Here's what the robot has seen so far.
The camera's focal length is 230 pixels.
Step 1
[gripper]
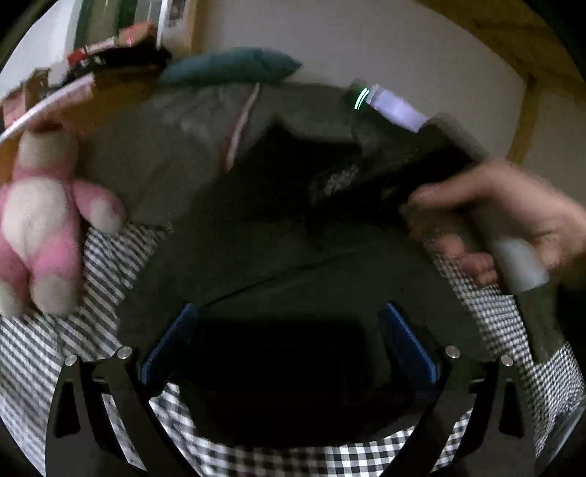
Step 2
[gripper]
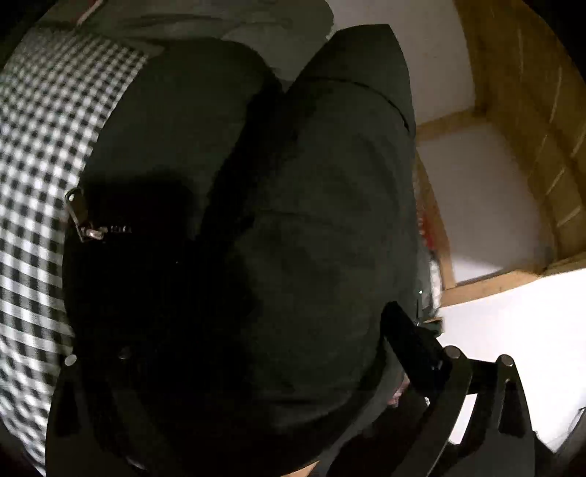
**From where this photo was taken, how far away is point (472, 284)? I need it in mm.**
905

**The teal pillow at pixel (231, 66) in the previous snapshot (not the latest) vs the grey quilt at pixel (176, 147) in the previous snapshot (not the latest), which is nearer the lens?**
grey quilt

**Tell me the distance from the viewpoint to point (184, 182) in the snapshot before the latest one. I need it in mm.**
331

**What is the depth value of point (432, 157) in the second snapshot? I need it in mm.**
1106

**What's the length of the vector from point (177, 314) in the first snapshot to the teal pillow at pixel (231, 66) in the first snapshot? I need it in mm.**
725

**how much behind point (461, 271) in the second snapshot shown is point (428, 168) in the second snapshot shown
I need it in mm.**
168

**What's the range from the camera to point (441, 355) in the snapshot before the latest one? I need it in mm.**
63

